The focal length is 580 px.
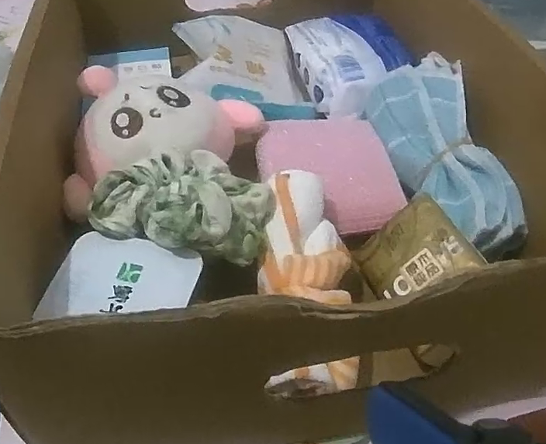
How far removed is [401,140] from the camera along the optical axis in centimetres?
36.2

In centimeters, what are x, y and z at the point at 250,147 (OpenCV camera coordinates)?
(-1.4, -4.9, 37.4)

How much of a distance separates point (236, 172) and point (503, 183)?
17.3cm

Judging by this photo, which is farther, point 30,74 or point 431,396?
point 30,74

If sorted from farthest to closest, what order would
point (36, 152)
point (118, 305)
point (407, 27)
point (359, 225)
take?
point (407, 27) → point (359, 225) → point (36, 152) → point (118, 305)

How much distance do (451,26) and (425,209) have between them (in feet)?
0.506

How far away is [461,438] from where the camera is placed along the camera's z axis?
91mm

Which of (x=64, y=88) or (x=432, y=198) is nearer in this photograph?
(x=432, y=198)

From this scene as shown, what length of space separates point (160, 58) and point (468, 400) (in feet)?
1.183

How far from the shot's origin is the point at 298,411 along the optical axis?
0.228 metres

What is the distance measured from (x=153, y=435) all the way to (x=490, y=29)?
0.293m

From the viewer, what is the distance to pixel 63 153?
0.329 metres

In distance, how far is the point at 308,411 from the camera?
0.751 ft

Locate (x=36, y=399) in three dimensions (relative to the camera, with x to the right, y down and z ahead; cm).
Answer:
(-8.4, 6.4, 19.0)

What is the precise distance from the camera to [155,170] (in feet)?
0.924

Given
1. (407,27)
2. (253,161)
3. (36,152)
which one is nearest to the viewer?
(36,152)

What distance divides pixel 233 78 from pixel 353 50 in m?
0.095

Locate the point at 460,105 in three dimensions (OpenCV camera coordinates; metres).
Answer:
(0.118, -0.073, 0.344)

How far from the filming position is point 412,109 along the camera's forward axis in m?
0.364

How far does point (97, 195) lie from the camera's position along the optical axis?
0.867ft

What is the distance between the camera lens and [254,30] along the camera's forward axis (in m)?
0.470

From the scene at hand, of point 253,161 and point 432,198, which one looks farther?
point 253,161

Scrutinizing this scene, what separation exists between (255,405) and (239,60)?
0.290 m
